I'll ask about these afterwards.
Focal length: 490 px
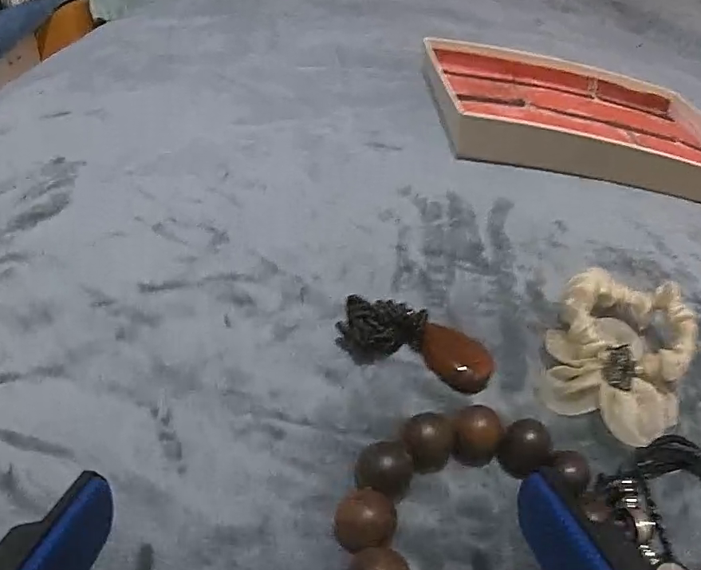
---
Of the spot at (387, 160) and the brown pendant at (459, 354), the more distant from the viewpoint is the spot at (387, 160).
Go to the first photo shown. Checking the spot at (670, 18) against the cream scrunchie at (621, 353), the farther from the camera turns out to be the spot at (670, 18).
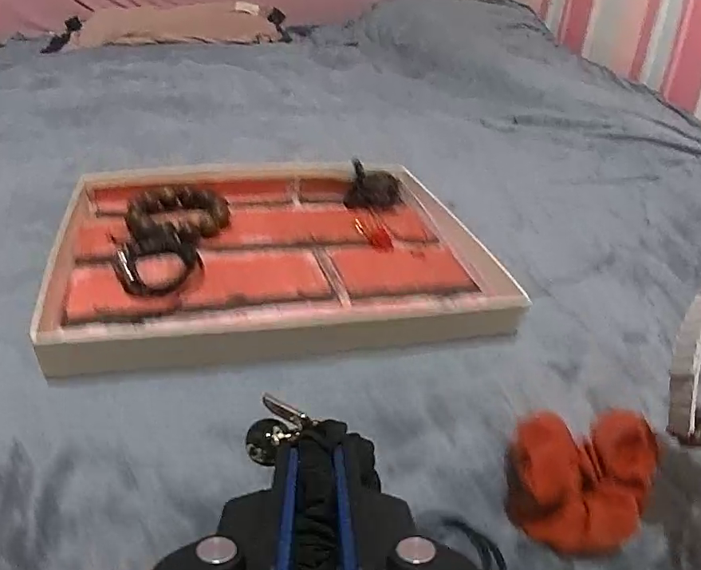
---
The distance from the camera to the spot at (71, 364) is 25 centimetres.
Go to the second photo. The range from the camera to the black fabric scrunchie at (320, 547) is 10 centimetres.
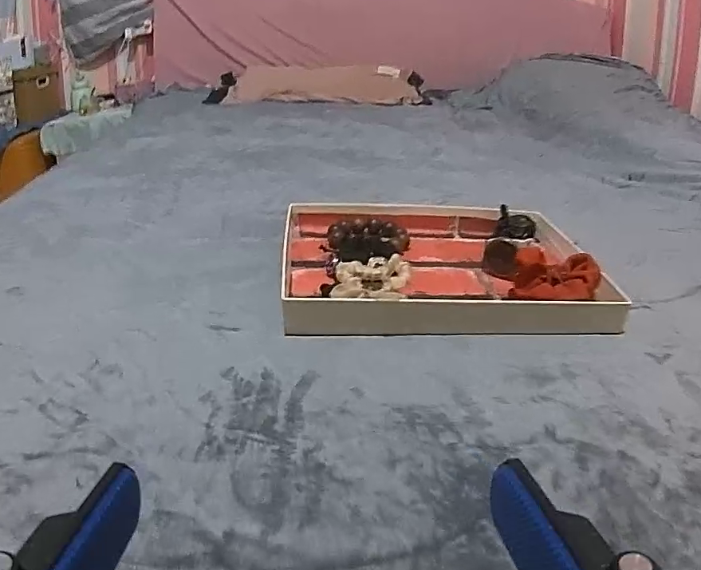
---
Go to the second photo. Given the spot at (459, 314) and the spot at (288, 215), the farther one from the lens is the spot at (288, 215).
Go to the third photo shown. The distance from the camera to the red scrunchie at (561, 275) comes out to 45 centimetres.
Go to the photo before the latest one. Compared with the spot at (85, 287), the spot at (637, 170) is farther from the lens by 31 centimetres.
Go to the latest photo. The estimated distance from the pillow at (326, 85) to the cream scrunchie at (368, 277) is 145 centimetres.
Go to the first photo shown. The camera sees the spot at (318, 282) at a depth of 23 centimetres.
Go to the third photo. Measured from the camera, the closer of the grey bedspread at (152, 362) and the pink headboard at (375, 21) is the grey bedspread.
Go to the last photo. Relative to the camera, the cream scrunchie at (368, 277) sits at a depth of 44 centimetres.
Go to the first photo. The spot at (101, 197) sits 28 centimetres from the camera.
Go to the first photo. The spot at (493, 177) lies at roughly 32 centimetres from the camera.
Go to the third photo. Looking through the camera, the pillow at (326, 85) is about 169 centimetres away.
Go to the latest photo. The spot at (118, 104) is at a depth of 188 centimetres.
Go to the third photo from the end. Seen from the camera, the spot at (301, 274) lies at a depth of 24 centimetres.
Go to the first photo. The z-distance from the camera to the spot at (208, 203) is 28 centimetres.
